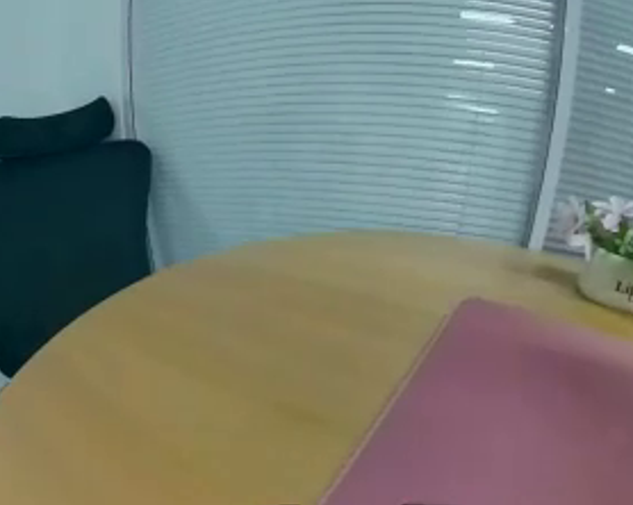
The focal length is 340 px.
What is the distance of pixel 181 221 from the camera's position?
3.444 feet

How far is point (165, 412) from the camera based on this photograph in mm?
218

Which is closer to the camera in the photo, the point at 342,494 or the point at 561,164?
the point at 342,494

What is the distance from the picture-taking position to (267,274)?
0.493 metres

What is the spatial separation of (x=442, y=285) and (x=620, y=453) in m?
0.319

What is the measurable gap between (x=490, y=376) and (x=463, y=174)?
1.999 feet

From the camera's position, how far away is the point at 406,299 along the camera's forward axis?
41.4 centimetres

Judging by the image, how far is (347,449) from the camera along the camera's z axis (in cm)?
18.7

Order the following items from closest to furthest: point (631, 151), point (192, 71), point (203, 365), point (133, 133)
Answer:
point (203, 365) < point (631, 151) < point (192, 71) < point (133, 133)

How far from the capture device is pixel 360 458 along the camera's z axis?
0.179m

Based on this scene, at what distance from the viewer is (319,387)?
248mm

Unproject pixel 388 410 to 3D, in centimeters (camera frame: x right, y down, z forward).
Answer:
(5.1, 11.1, 22.1)

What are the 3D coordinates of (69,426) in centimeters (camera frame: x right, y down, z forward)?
(-18.4, 11.5, 20.0)

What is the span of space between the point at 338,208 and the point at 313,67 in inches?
13.51

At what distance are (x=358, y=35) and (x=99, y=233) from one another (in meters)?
0.808

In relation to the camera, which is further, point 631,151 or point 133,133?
point 133,133

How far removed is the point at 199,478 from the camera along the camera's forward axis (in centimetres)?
16.4

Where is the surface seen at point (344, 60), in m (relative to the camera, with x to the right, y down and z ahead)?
(0.059, -0.447, 0.781)

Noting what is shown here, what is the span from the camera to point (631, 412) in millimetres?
195

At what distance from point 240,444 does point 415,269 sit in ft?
1.321

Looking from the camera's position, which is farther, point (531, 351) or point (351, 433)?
point (531, 351)

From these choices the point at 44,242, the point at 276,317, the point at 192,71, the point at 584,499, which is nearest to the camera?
the point at 584,499

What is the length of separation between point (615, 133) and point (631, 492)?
78.5 cm
